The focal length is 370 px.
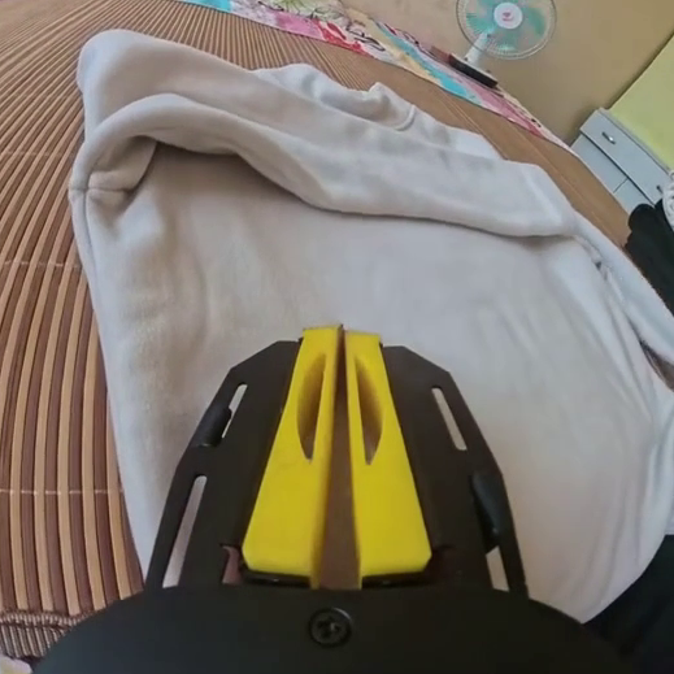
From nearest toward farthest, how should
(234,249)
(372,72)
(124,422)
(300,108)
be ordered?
(124,422), (234,249), (300,108), (372,72)

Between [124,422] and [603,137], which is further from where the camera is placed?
[603,137]

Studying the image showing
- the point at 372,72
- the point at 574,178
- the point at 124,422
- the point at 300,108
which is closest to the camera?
the point at 124,422

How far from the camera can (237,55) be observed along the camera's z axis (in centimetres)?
43.5

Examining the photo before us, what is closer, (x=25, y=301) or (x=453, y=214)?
(x=25, y=301)

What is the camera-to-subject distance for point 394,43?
1.058 meters

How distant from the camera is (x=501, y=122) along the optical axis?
0.884 m

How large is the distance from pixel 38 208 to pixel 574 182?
1.115 m

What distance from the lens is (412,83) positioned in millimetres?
715

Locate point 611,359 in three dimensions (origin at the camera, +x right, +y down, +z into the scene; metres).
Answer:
(0.279, 0.022, 0.311)

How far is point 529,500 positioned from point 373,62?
2.971ft

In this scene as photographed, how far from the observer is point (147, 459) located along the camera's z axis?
0.118 meters

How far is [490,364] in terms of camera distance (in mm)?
234

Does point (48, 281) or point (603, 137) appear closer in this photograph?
point (48, 281)

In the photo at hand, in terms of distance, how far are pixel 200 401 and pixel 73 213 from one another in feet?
0.411

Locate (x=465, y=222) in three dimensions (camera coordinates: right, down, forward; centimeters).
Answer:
(12.3, -11.1, 33.1)

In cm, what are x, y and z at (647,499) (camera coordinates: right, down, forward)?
(26.3, 13.7, 22.3)

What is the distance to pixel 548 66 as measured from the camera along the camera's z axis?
5.178 feet

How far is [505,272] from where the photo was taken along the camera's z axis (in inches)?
12.45

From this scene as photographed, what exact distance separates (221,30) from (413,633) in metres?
0.760

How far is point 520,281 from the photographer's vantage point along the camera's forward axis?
0.317m

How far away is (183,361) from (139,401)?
29mm

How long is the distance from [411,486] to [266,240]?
7.18 inches
